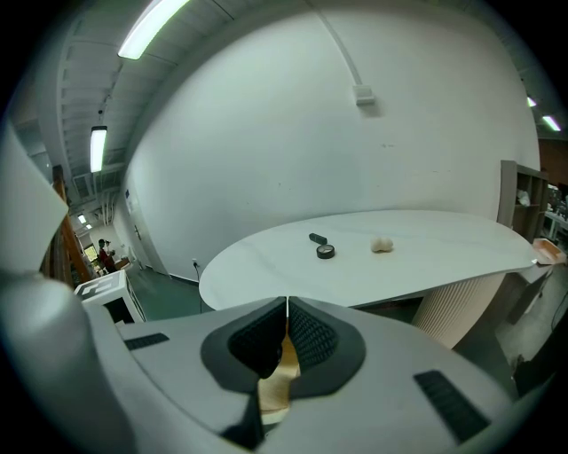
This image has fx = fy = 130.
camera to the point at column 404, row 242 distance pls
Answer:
Close to 298 mm.
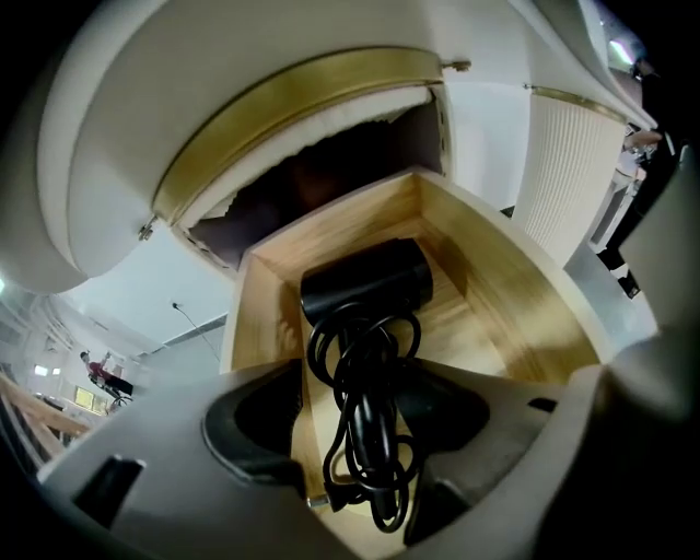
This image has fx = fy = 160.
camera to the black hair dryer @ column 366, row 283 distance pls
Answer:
Close to 139 mm.
